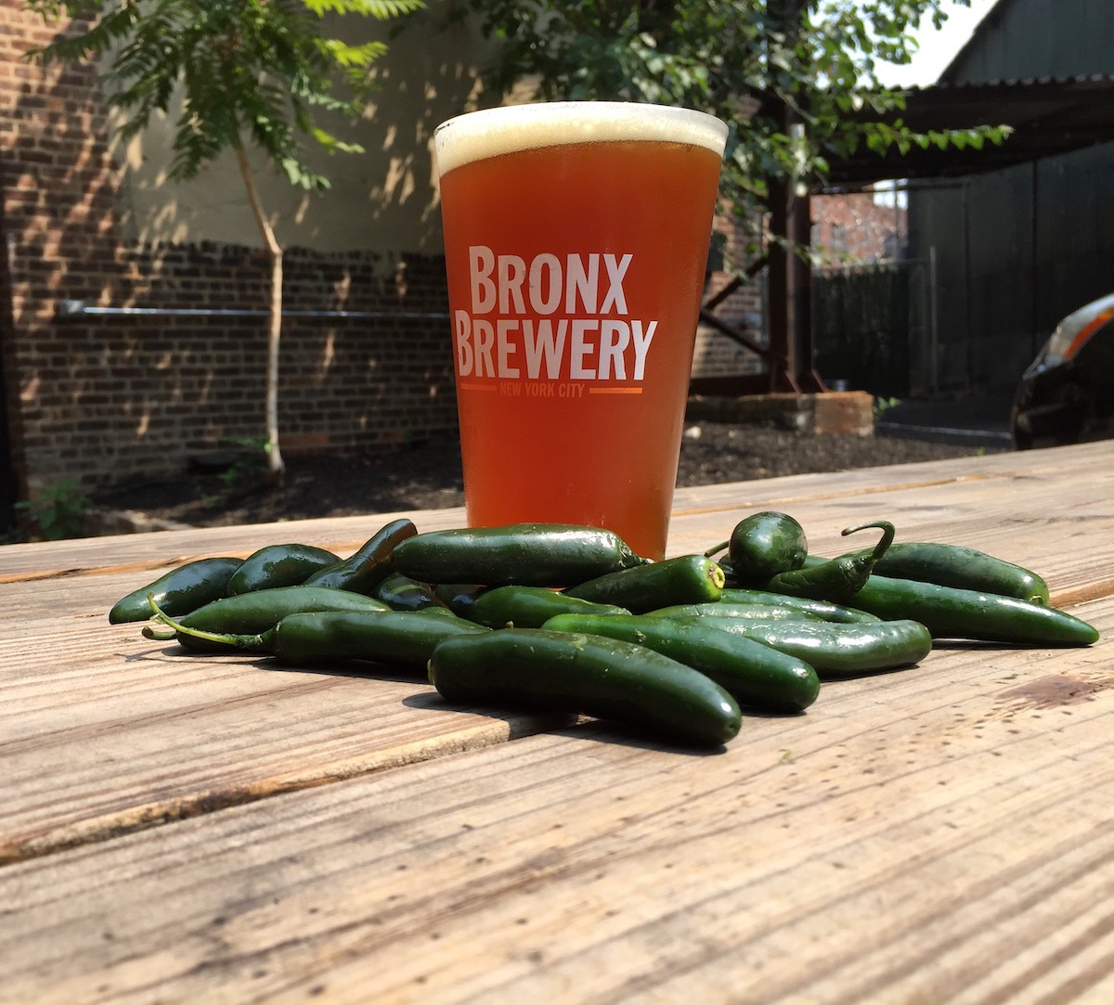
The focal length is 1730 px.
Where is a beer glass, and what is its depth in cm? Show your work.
Pixel: (577, 305)
Opposite edges: (570, 522), (580, 101)
Apparent size = sqrt((580 - 570)^2 + (522 - 101)^2) = 421 px
True size ≈ 14.0 cm
Depth = focal length * true size / apparent size = 1730 * 14.0 / 421 = 57.5 cm
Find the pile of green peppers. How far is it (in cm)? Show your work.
Pixel: (603, 618)
Opposite edges: (116, 612), (1092, 632)
Apparent size = sqrt((1092 - 116)^2 + (632 - 612)^2) = 976 px
True size ≈ 27.9 cm
Depth = focal length * true size / apparent size = 1730 * 27.9 / 976 = 49.5 cm
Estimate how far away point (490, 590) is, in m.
0.51
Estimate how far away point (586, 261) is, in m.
0.56
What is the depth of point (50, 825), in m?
0.36
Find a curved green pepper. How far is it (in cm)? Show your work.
Pixel: (585, 682)
Opposite edges: (433, 653), (739, 711)
Apparent size = sqrt((739 - 433)^2 + (711 - 653)^2) = 311 px
True size ≈ 7.6 cm
Depth = focal length * true size / apparent size = 1730 * 7.6 / 311 = 42.3 cm
